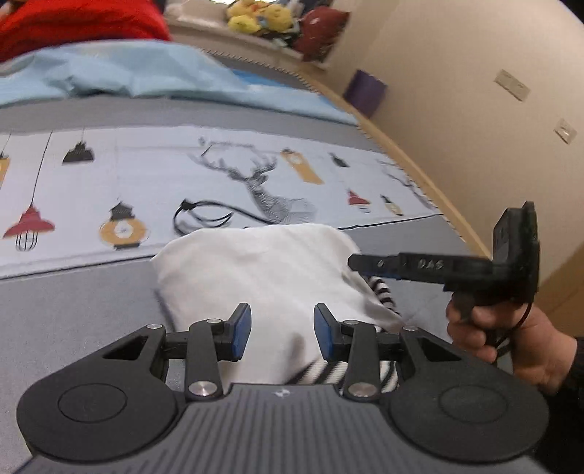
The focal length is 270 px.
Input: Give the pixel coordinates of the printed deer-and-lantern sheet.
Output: (146,175)
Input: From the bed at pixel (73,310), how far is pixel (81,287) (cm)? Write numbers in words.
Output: Three centimetres.
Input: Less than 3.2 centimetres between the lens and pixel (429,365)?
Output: No.
